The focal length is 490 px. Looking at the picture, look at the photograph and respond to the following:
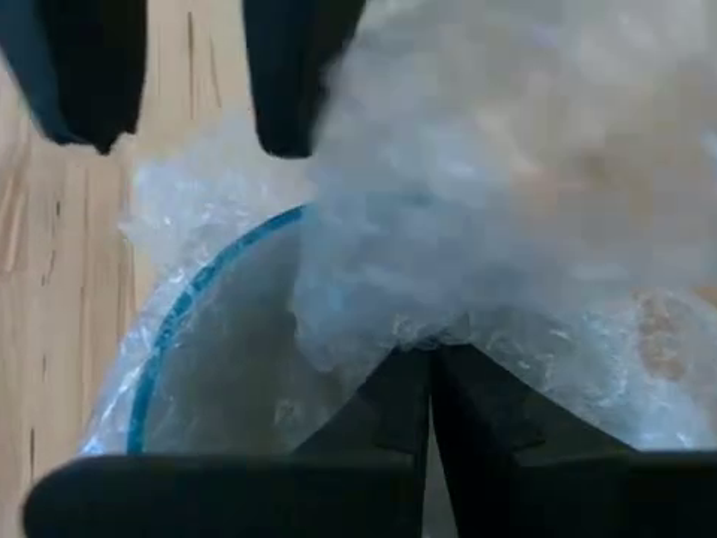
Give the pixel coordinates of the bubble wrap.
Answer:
[420, 320]

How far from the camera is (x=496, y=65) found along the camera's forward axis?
21.7 cm

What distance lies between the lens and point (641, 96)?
0.21 m

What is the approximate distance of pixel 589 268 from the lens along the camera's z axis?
19.0cm

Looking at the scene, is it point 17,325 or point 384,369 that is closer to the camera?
point 384,369

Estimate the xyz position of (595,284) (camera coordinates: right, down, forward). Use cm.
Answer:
(9.4, 0.6, 18.6)

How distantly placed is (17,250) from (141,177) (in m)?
0.06

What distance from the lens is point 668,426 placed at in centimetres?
15.8

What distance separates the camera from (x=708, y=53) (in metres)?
0.22

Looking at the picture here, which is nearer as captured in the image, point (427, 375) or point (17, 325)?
point (427, 375)

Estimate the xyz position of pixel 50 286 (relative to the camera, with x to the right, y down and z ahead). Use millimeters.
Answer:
(-123, 7, 201)

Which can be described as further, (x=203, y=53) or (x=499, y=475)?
(x=203, y=53)

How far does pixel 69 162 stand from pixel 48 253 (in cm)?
4.3

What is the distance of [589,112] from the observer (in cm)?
21.1

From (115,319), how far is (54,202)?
0.06 metres

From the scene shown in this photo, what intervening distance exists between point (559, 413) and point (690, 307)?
15.6 cm

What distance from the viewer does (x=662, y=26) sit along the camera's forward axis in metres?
0.22

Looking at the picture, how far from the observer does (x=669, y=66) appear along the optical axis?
214 millimetres
